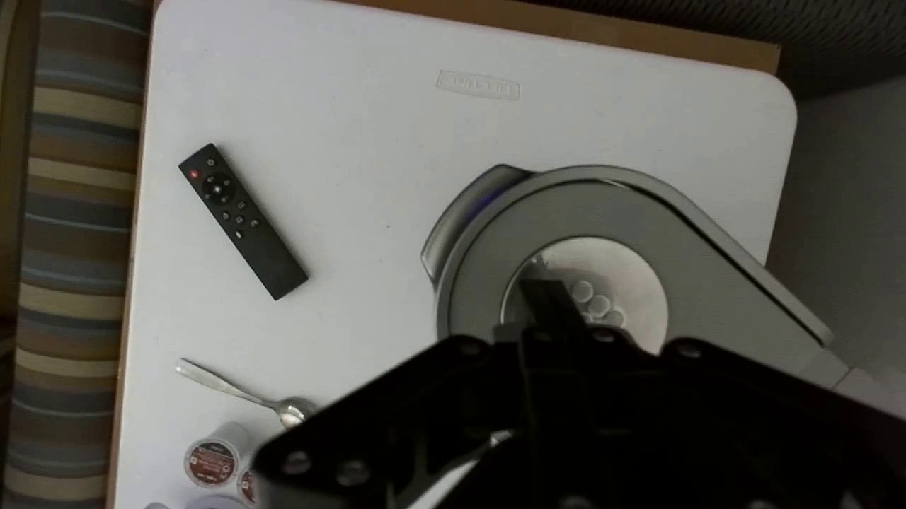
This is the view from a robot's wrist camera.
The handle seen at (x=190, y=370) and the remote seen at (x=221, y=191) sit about 183 millimeters from each other.
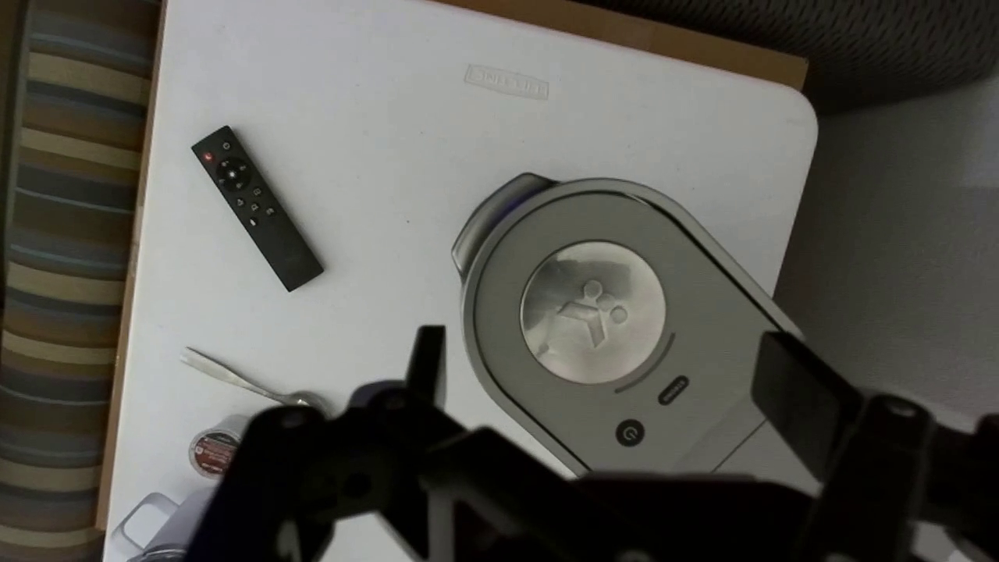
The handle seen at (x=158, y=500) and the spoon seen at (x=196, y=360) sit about 153 millimeters from each other.
